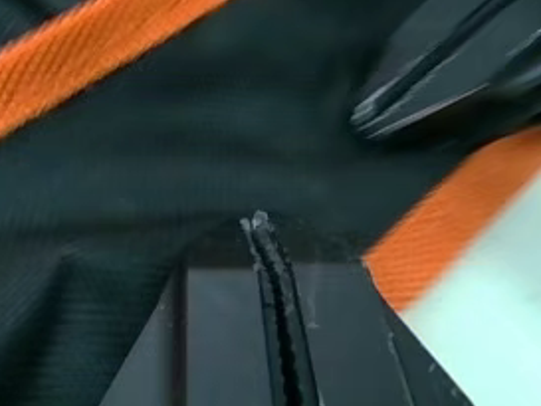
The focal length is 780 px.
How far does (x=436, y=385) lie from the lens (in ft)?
0.22

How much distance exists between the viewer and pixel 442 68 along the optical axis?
0.399 ft

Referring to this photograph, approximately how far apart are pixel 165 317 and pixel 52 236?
2.7cm

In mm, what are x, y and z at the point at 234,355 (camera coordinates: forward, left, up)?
(69, 3, -13)

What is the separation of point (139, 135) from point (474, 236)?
5.4 centimetres

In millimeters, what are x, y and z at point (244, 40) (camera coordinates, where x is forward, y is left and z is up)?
(123, 4, 26)

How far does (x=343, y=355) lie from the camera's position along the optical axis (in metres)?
0.07

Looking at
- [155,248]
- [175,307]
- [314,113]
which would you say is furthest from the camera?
[314,113]

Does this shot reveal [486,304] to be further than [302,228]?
Yes

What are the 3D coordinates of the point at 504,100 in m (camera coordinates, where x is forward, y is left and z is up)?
(0.123, -0.036, 0.016)

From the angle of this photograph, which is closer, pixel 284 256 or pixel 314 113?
pixel 284 256

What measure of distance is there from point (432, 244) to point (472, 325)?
0.043 feet

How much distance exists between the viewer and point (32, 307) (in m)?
0.09

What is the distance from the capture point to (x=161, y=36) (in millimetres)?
117

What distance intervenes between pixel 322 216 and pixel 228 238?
2.7cm

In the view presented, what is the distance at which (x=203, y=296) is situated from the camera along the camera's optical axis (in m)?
0.07

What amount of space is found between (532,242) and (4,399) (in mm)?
85

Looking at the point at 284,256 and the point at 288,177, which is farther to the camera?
the point at 288,177

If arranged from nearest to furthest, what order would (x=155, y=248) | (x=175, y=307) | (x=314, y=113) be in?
1. (x=175, y=307)
2. (x=155, y=248)
3. (x=314, y=113)

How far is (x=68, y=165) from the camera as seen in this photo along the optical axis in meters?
0.10

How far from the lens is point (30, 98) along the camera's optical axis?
0.10 m

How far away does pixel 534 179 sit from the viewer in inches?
5.31
